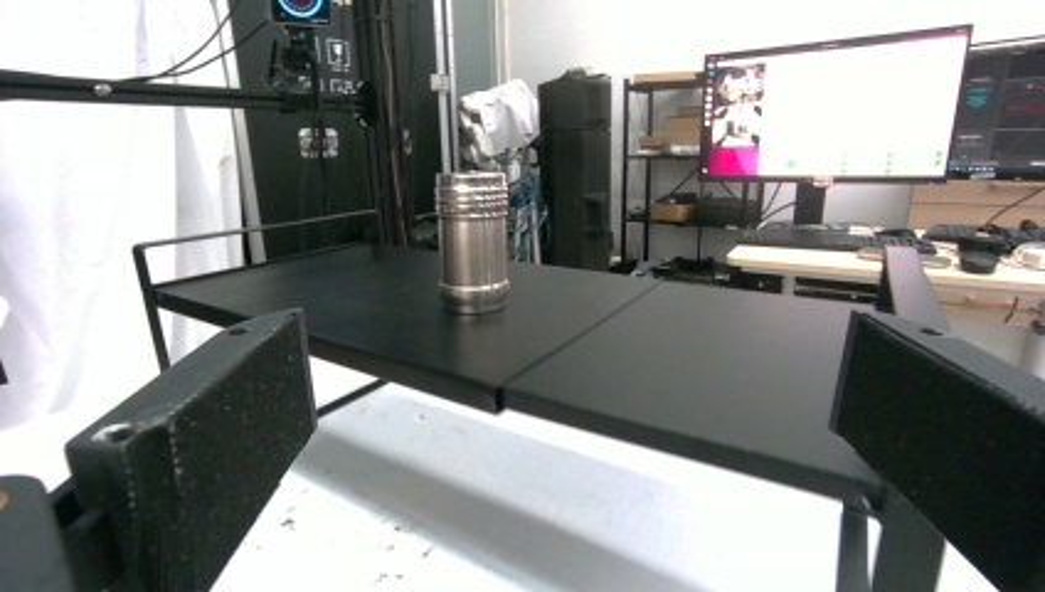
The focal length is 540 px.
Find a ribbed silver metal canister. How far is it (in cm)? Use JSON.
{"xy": [469, 191], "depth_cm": 29.3}
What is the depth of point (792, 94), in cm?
142.8
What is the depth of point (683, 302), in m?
0.328
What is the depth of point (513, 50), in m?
3.448
